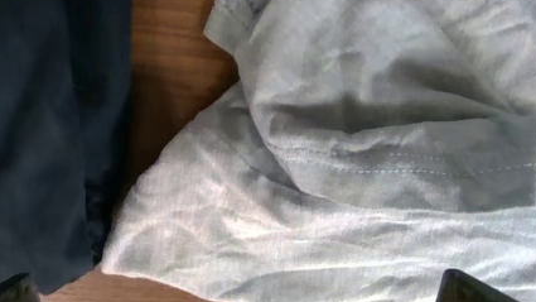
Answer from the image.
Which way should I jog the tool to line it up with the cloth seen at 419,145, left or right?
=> right
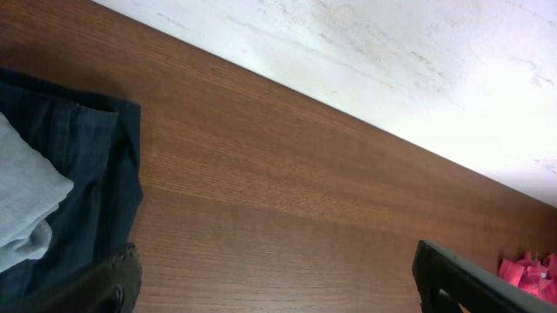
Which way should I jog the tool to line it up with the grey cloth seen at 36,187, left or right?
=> left
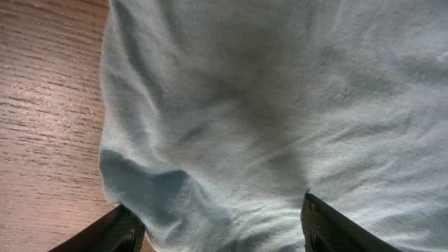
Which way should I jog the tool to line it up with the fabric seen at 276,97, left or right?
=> right
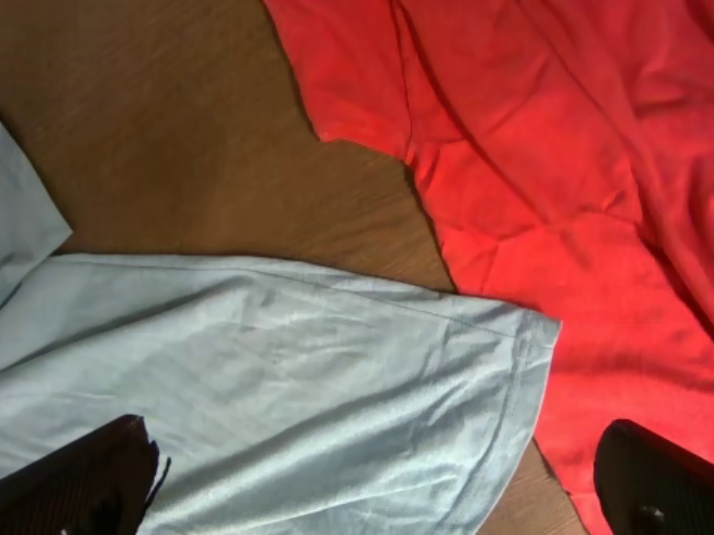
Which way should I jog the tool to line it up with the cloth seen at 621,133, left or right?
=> right
